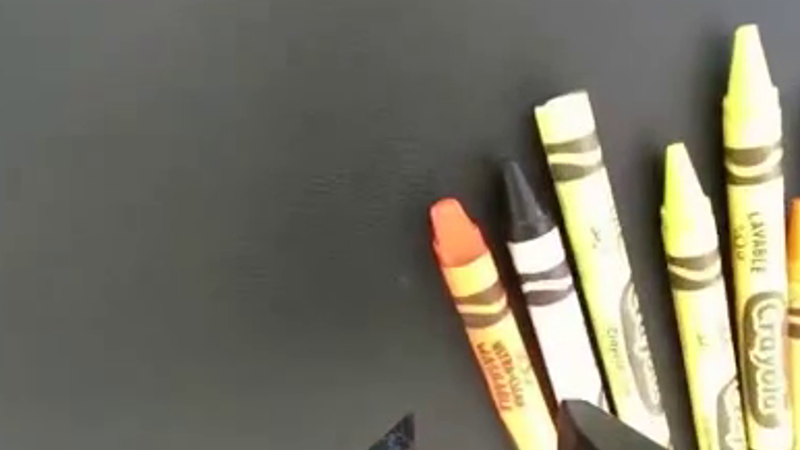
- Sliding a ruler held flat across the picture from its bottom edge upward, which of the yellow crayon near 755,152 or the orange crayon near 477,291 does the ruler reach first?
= the orange crayon
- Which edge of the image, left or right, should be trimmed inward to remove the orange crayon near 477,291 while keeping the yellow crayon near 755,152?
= left
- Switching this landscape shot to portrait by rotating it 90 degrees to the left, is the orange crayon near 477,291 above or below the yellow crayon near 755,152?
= below
